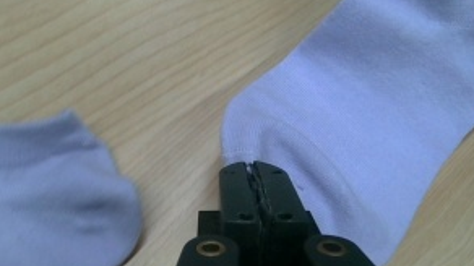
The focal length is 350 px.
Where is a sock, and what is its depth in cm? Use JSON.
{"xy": [359, 114], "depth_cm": 16.8}
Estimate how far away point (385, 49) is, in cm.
16.5
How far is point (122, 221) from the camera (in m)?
0.133
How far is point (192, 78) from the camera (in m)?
0.169
